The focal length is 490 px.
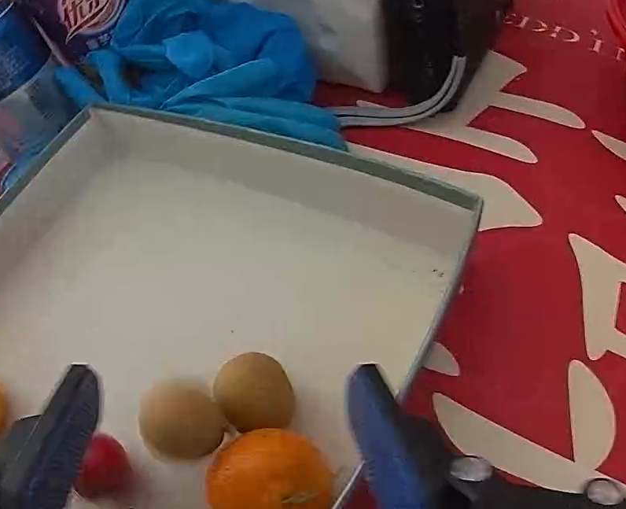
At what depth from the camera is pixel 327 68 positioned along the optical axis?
0.246m

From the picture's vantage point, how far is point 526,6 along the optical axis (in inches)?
11.25

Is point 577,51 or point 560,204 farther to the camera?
point 577,51

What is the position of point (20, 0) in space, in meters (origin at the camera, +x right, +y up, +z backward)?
(-0.159, 0.147, -0.211)

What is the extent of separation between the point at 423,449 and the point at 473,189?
14.3cm

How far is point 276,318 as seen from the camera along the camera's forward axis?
0.181 metres

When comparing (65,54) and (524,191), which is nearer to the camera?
(524,191)

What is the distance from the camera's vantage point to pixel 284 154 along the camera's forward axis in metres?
0.192

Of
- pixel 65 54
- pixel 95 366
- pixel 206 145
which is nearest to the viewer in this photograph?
pixel 95 366

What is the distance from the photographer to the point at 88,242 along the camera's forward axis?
220 millimetres

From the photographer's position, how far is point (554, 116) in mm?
221

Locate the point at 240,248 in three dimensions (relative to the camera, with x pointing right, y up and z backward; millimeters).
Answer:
(-31, 2, -203)

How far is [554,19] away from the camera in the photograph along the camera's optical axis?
0.894 ft

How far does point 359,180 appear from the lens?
0.181 meters

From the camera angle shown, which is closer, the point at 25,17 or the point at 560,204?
the point at 560,204

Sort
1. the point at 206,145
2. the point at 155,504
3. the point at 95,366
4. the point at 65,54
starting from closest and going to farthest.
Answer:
the point at 155,504 < the point at 95,366 < the point at 206,145 < the point at 65,54

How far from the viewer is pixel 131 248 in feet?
0.700

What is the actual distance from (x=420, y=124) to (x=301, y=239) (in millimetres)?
89

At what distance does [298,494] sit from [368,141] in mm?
167

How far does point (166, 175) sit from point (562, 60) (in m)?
0.238

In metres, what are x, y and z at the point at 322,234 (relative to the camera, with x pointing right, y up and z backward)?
(0.004, 0.008, -0.200)

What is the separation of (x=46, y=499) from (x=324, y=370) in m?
0.109

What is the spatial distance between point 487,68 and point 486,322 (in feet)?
0.517
